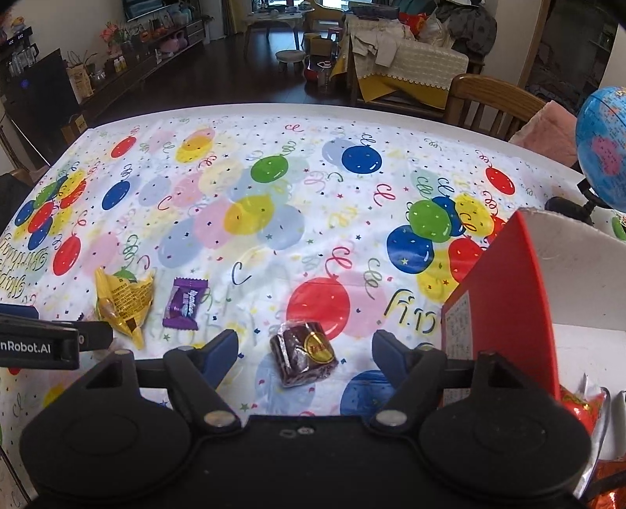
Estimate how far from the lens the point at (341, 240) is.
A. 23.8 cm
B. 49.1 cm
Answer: A
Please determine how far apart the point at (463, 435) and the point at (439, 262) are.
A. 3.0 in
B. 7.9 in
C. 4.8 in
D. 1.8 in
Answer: B
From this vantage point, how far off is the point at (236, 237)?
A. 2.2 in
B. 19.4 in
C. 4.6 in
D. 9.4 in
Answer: D
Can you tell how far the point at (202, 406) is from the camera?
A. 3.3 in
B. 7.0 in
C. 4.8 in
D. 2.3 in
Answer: D
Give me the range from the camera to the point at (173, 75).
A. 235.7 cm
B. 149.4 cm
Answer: A
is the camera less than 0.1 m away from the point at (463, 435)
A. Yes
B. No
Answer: A
